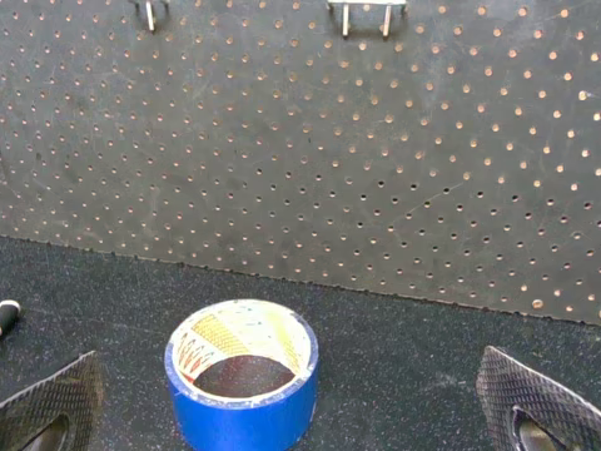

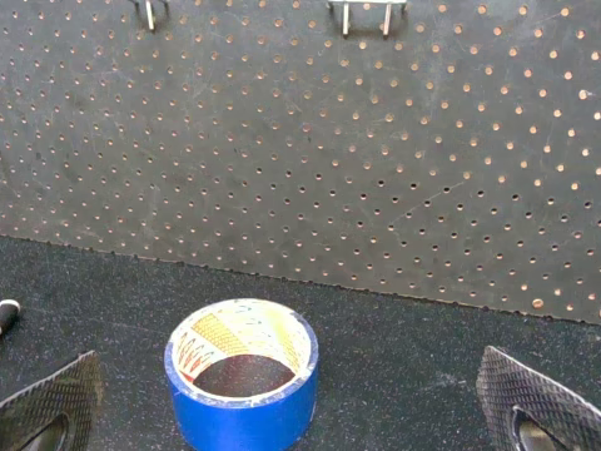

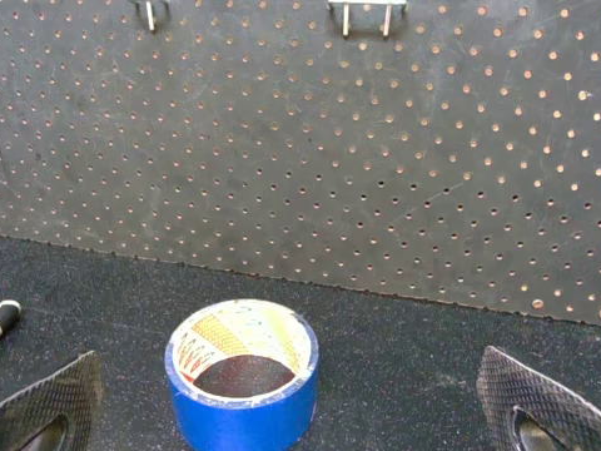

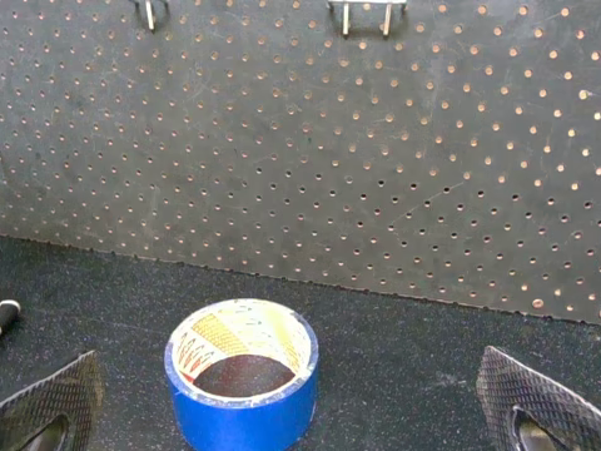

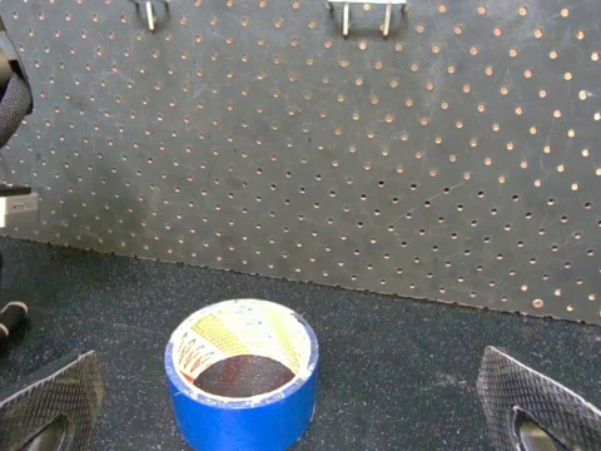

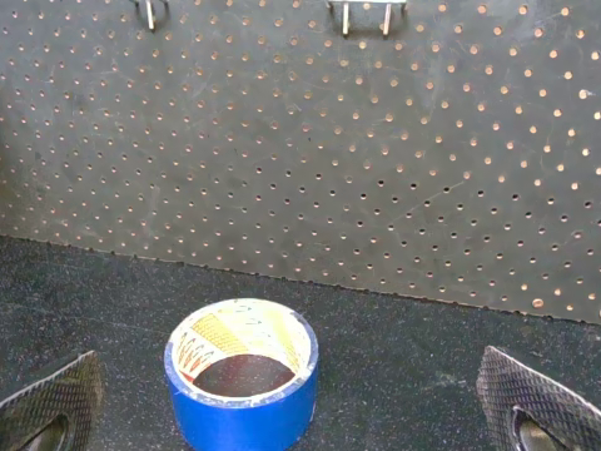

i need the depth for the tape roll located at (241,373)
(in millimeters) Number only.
289
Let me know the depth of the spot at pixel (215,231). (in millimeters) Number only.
384
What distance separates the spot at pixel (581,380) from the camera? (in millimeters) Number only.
293
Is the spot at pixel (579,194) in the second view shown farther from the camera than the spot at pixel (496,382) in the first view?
yep
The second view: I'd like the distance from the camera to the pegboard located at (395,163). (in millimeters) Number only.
326
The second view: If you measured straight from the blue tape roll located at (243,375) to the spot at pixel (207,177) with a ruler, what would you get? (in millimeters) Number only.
172
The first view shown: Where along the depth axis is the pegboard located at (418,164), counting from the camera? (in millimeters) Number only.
322
